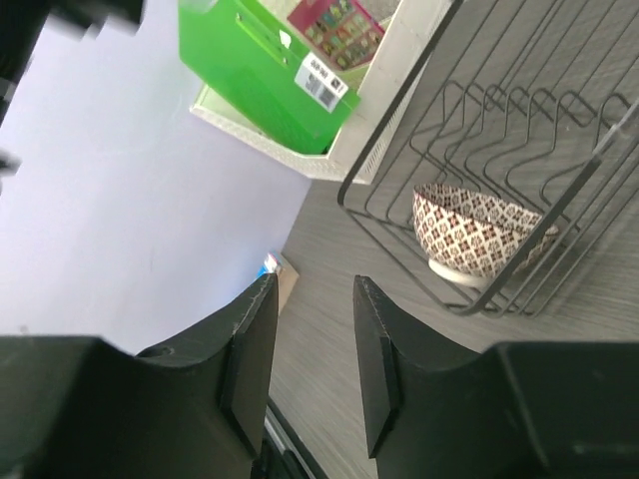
Would you be wrong to say the rack at (529, 124) is in neither the centre nor the right of the picture?
[A] yes
[B] no
[A]
In a horizontally flipped, selfie-style version of this photo, is the bowl at (469, 232) on the right or left?
[A] left
[B] right
[A]
If we cropped this photo down to only its right half, would the bowl at (469, 232) still be in it?
[A] yes
[B] no
[A]
